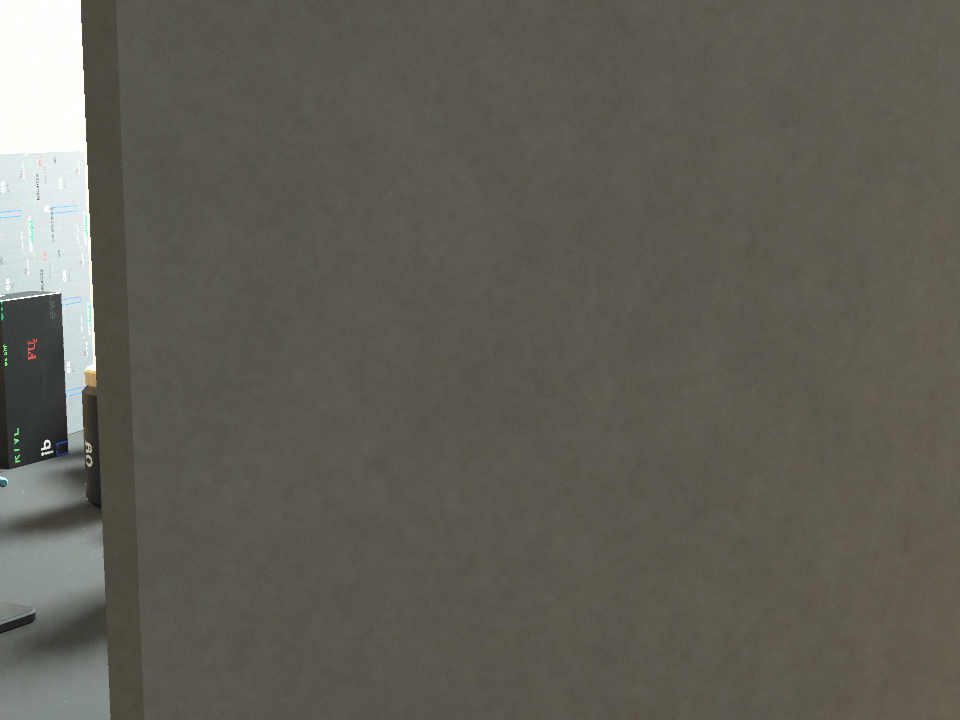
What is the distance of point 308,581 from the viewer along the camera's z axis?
712 mm

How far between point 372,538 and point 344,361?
0.08m

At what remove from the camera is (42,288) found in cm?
174.2

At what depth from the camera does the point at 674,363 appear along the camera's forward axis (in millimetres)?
926

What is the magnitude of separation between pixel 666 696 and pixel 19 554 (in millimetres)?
577

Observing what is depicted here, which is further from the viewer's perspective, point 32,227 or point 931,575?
point 32,227

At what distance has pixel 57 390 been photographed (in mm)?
1672

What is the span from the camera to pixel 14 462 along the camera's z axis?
162.3 cm

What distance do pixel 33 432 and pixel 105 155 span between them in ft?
3.52

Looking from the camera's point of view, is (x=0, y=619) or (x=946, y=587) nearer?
(x=0, y=619)

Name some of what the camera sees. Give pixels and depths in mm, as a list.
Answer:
- box [32,379]: 1639 mm

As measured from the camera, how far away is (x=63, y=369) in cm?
167.8

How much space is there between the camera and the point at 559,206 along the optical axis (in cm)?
83.1

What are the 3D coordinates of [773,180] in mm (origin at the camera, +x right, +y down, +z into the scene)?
(172, -105, 996)

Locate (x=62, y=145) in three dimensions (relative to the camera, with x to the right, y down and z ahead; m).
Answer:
(-0.516, -0.265, 2.102)

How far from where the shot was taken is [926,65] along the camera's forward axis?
1.15 meters

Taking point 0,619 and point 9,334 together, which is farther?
point 9,334

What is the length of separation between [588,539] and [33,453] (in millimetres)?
914
